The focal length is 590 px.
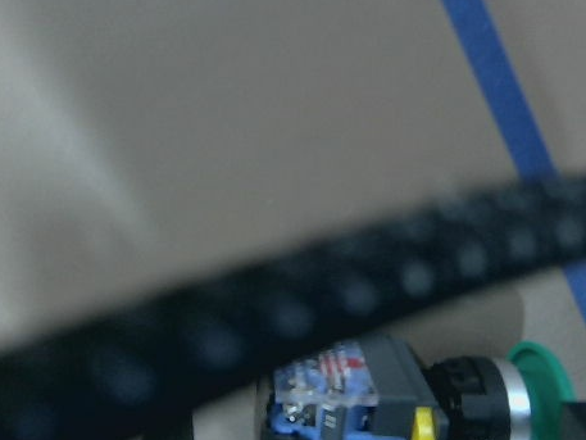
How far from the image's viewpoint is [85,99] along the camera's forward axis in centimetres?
14.7

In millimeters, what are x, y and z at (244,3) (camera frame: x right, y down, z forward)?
(-12, -53, 144)

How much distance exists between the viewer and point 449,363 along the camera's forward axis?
0.515 feet

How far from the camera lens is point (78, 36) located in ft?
0.47

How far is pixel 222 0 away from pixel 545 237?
0.359 ft

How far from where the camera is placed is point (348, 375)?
144 mm

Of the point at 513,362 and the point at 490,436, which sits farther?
the point at 513,362

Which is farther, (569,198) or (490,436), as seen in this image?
(569,198)

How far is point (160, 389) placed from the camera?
16.2cm

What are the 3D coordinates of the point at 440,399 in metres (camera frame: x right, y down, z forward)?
(0.037, 0.045, 0.148)

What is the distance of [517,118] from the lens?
6.20 inches

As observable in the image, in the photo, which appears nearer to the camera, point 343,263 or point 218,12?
point 218,12

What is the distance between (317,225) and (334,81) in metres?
0.04

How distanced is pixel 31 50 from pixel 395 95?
90mm

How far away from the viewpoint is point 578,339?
178 millimetres

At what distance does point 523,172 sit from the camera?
0.16 meters

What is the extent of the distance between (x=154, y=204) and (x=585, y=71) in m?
0.12

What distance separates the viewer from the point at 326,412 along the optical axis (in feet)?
0.45

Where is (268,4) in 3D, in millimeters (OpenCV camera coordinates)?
(-6, -53, 144)

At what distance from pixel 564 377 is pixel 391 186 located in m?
0.07

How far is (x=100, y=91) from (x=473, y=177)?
10.0 cm
